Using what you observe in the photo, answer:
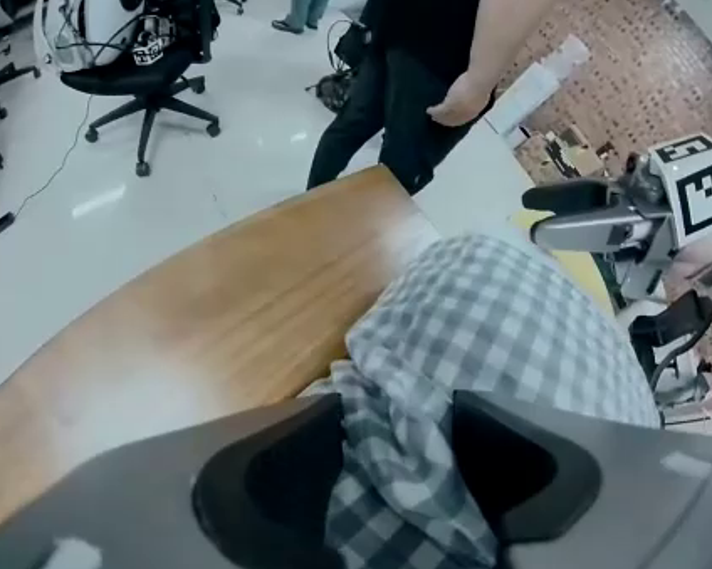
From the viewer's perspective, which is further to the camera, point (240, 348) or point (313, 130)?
point (313, 130)

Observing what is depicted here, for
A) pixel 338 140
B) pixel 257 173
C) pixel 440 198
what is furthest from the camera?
pixel 440 198

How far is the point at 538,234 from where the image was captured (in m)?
0.179

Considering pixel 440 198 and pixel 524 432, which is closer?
pixel 524 432

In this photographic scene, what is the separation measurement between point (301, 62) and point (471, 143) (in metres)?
1.399

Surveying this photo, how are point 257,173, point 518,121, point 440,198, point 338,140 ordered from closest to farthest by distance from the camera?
point 338,140 < point 257,173 < point 440,198 < point 518,121

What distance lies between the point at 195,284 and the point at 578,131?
9.289 ft

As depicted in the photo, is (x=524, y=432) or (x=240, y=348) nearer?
(x=524, y=432)

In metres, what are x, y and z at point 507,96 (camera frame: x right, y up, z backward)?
(1.362, 1.775, -1.757)

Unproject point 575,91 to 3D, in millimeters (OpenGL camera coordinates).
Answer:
(2026, 1874, -1494)

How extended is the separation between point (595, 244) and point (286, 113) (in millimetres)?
1460

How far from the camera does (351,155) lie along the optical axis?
80.7cm

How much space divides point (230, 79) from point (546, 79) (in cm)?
247.4

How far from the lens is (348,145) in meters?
0.758

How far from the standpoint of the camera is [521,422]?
63 millimetres

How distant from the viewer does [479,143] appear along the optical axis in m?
1.800

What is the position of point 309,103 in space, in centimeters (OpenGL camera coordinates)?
(-29.1, 102.1, -126.0)

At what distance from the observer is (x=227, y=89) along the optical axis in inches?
42.80

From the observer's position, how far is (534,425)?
6.3 cm

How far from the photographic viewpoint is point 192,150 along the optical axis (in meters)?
0.941

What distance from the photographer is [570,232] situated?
0.526 ft

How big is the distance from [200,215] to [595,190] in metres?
1.105

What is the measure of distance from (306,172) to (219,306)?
3.417 feet
